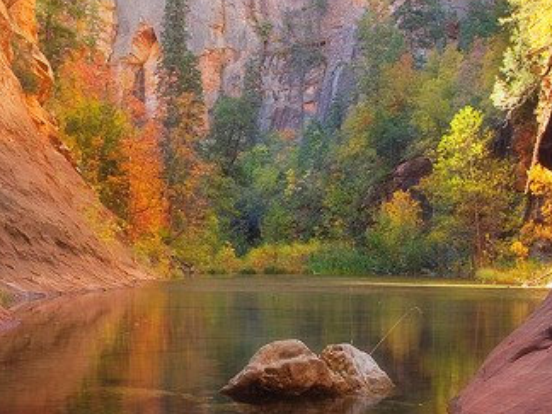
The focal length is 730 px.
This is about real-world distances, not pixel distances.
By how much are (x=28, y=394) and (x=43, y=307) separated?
29.4 ft

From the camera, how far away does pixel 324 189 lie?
54579 millimetres

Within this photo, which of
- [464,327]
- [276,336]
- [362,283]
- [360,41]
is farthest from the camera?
[360,41]

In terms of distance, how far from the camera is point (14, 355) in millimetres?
7709

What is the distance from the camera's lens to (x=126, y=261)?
27.1 meters

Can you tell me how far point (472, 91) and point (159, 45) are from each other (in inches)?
1398

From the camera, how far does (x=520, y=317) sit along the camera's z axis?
1456 cm

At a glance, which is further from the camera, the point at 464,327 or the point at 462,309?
the point at 462,309

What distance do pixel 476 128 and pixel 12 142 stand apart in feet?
85.6

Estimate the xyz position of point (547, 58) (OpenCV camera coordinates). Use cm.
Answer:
(874, -474, 2542)

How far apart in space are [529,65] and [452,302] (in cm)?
1082

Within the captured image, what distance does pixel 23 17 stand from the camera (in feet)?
89.2

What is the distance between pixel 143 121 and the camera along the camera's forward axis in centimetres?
6237

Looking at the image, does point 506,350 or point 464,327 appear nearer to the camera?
point 506,350

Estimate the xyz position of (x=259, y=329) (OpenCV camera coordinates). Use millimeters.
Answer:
(-276, 1994, 11779)

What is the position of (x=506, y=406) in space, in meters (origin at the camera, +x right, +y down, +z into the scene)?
(1.53, 1.34, 5.00)

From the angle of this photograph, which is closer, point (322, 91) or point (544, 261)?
point (544, 261)

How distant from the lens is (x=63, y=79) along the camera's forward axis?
112ft

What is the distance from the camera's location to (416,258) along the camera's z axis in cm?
4435

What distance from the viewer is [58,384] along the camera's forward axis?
20.6ft

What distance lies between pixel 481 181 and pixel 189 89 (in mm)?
22477

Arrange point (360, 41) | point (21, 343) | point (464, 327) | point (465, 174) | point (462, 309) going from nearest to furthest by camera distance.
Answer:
point (21, 343)
point (464, 327)
point (462, 309)
point (465, 174)
point (360, 41)

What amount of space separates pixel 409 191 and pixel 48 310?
36.9 meters
